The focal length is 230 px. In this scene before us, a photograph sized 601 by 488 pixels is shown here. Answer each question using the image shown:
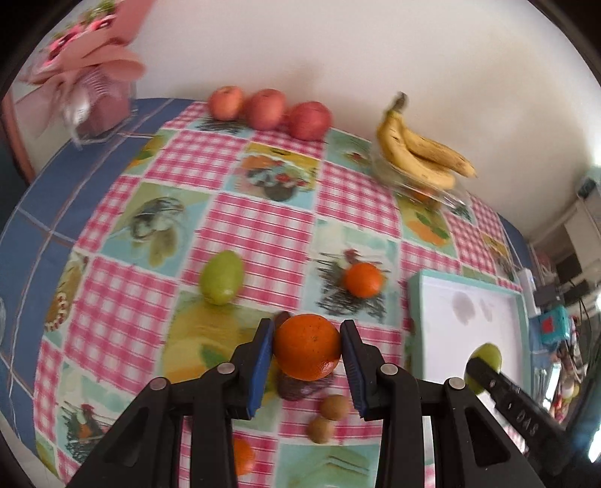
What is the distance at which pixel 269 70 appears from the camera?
0.320 meters

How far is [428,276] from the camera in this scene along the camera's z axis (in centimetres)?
26.2

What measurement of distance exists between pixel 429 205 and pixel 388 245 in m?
0.156

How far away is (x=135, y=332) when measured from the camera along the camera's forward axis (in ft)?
0.564

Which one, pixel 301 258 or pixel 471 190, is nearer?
pixel 301 258

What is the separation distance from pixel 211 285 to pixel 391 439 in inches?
6.93

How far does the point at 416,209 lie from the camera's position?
0.347 metres

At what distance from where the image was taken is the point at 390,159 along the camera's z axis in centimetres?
30.1

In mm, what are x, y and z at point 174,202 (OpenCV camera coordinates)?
(-160, -77, 244)

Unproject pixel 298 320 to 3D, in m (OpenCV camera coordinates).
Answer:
(-0.003, 0.028, 0.112)

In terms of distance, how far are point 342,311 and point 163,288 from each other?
0.187 m

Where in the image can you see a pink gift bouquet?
(94, 86)

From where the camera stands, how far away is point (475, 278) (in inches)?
12.21

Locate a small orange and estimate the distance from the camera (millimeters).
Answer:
(242, 456), 130 millimeters

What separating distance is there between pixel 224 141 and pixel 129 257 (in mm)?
226

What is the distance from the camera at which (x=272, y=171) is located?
0.299m

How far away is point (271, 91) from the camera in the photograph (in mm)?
306

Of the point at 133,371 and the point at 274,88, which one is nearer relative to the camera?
the point at 133,371

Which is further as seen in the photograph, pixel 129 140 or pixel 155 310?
pixel 129 140
